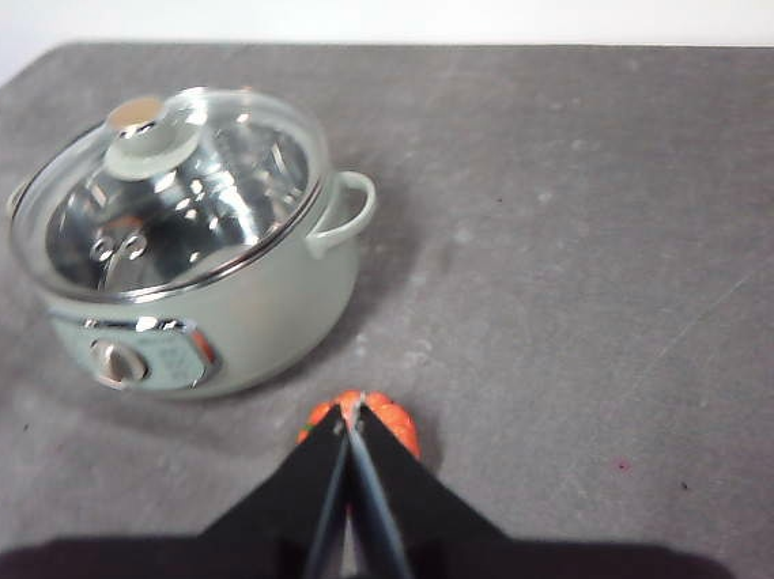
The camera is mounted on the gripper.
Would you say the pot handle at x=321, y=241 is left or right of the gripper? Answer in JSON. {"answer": "left"}
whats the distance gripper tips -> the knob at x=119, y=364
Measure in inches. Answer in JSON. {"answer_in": 12.6}
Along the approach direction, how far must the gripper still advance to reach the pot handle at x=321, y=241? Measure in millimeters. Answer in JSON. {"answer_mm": 286}
